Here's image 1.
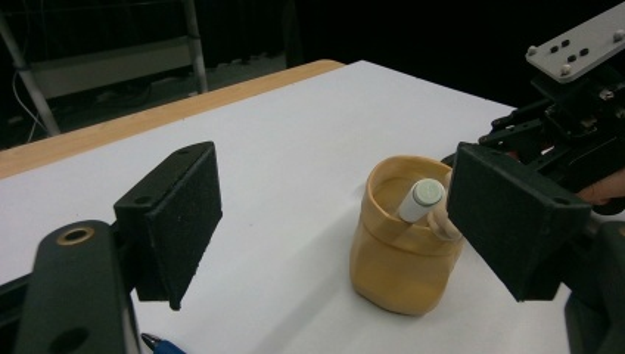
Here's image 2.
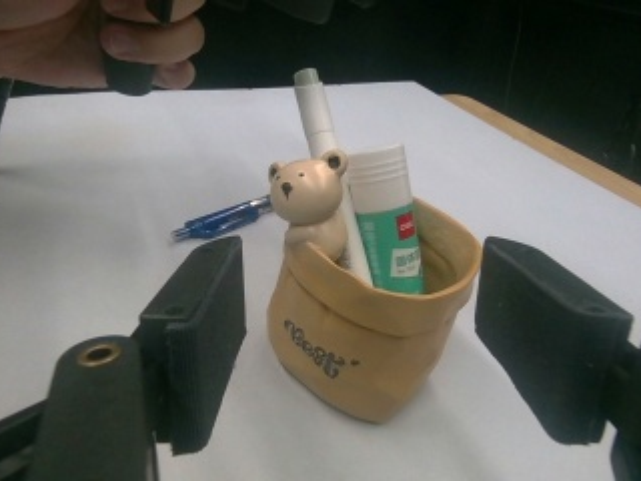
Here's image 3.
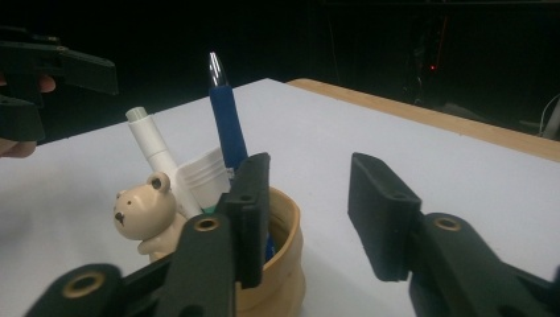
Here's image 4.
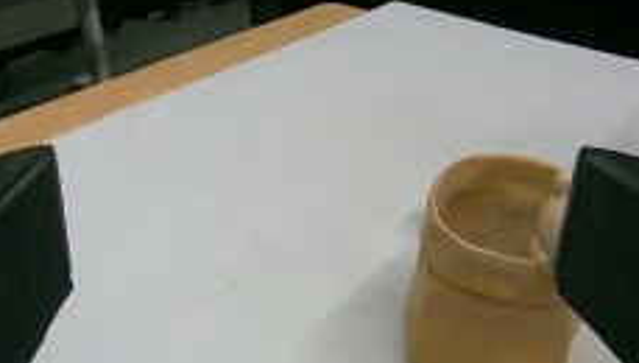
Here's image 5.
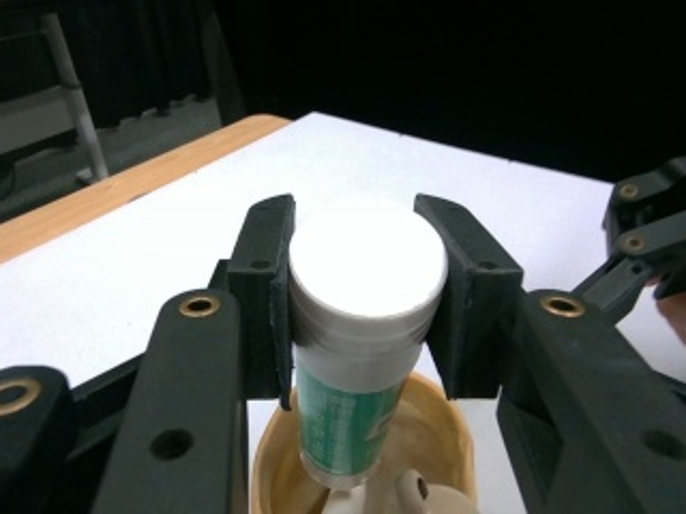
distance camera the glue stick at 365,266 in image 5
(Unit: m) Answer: 0.090 m
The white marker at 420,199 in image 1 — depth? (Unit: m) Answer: 0.127 m
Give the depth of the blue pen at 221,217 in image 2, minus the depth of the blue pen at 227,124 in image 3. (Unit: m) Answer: 0.154 m
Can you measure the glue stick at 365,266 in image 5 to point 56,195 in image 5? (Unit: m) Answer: 1.895 m
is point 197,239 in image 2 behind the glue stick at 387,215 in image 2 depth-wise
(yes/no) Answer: Yes
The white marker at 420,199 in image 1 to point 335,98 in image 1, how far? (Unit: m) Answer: 0.391 m
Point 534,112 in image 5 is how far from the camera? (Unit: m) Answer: 0.785 m
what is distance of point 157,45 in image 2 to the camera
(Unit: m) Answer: 0.202 m
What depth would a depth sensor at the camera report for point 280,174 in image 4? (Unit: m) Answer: 0.405 m
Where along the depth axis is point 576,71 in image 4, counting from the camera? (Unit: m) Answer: 0.551 m
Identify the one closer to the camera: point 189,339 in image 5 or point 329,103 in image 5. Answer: Point 189,339 in image 5
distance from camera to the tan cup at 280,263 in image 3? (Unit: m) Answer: 0.123 m
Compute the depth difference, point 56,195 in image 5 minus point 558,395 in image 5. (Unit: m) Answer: 1.586 m
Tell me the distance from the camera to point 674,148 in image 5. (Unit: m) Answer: 0.685 m
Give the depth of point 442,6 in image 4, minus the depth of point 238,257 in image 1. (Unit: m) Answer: 0.911 m
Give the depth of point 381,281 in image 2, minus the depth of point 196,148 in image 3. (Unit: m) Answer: -0.186 m
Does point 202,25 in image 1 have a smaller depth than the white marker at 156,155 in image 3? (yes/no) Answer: No
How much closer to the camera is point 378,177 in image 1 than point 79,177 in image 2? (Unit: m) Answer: 0.097 m
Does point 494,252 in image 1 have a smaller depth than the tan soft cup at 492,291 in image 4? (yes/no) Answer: Yes
